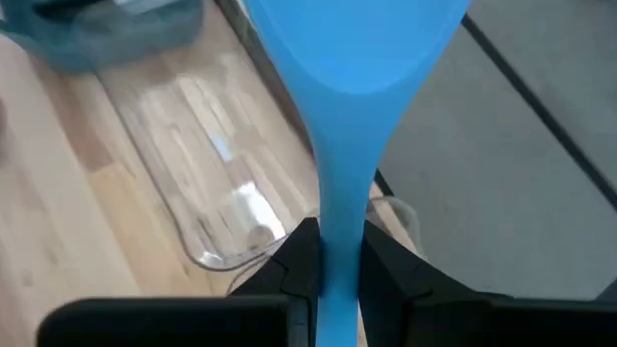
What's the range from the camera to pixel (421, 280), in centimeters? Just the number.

6.4

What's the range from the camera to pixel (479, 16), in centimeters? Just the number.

171.6

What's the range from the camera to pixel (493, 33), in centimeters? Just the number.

169.1

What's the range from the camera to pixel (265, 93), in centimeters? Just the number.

40.2

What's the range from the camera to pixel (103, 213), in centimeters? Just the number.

33.0

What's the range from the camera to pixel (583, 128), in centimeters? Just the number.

157.8

